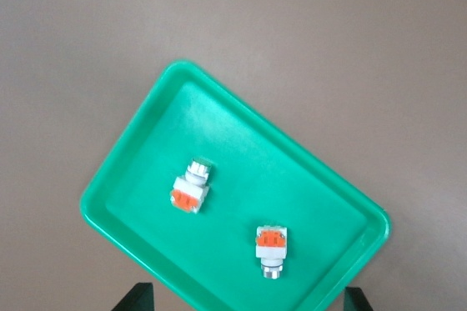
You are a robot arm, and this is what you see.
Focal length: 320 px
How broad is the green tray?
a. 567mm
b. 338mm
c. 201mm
b
